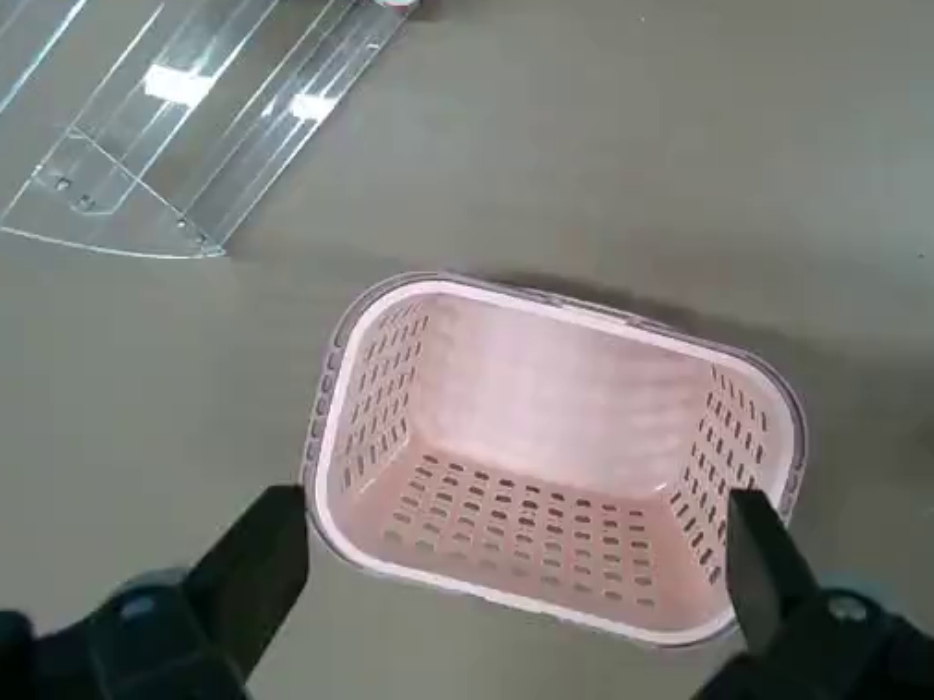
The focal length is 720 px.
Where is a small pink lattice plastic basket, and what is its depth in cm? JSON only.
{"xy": [521, 449], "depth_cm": 61.0}
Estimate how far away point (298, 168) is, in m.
0.60
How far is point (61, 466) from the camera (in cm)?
62.9
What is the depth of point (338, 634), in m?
0.64
